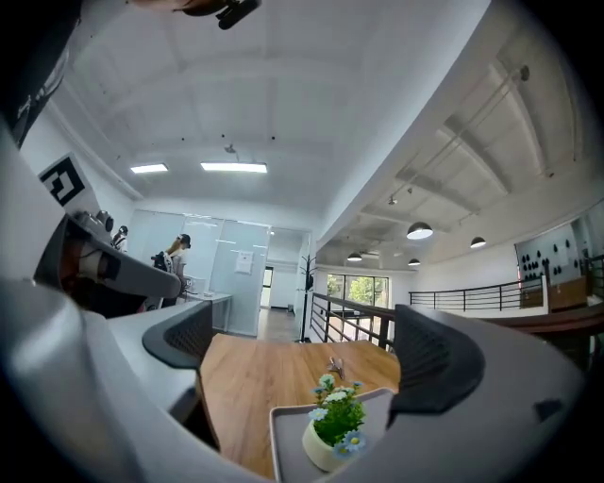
Estimate the camera's range to point <391, 135>. Use metres. Round it.
Answer:
approximately 0.9 m
Let me know the depth of point <233, 197>. Use metres. Round it.
Answer:
approximately 3.3 m
Distance of point <316, 236> from the lens (metres)? Round it.
Answer:
approximately 3.3 m
Which sits closer to the camera, point <241, 220> or point <226, 292>, in this frame?
Answer:
point <226, 292>
What's the length of the vector from point <233, 197> to point <226, 292> (metres)? Round it.
Answer:
approximately 2.3 m
How far is point <177, 224> from me, looking through this camera (metres)? Round it.
Answer:
approximately 2.9 m
In three-dimensional space, how far apart are point <241, 220> and point <391, 135> (metres)? Round it.
Answer:
approximately 3.2 m
